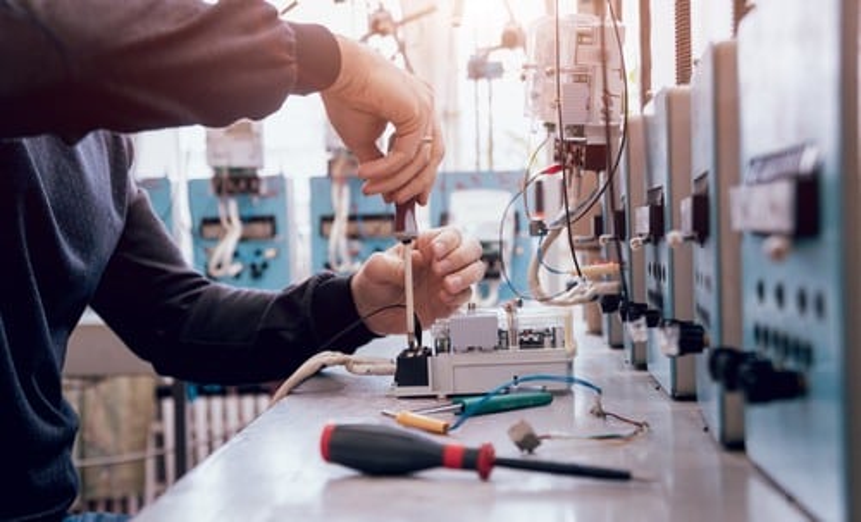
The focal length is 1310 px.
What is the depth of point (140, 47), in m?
0.968
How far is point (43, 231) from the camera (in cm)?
128.5
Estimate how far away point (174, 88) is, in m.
0.992
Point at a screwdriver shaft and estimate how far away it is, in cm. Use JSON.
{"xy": [408, 292], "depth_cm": 121.8}
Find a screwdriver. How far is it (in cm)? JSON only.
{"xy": [431, 455], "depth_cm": 91.8}
